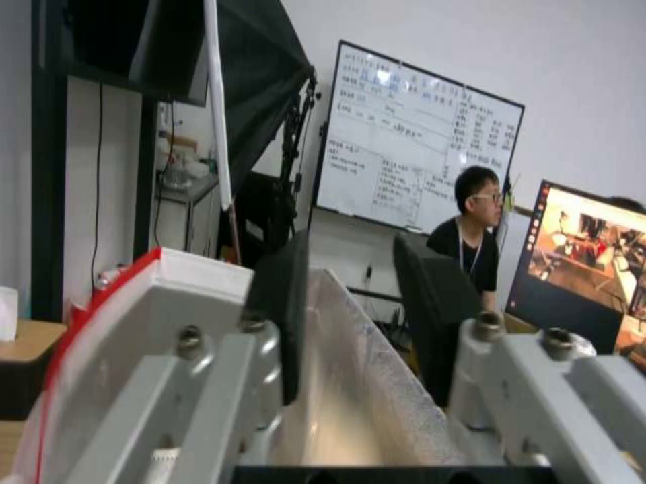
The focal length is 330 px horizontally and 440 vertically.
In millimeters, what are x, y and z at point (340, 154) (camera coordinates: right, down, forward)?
(116, -441, 2169)

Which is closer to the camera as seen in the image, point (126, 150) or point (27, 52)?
point (27, 52)

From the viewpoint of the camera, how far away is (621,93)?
2.368m

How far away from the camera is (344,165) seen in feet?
7.167

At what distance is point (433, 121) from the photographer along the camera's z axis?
2.159 meters

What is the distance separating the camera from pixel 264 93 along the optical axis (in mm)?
1071

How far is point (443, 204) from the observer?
2.307 meters

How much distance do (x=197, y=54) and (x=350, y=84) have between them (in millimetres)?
1204

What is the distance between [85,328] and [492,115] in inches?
96.71

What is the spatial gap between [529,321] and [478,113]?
137.7cm

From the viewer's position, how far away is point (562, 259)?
3.713 ft

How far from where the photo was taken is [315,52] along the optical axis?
2151 millimetres

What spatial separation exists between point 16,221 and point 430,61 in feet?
7.358

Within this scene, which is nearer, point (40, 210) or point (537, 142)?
point (40, 210)

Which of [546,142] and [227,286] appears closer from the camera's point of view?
[227,286]

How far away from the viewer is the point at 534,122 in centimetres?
234.8

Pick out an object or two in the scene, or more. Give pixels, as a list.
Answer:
- bowl (350,389)

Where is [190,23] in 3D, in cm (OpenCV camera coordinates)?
(-39.5, -49.0, 96.0)
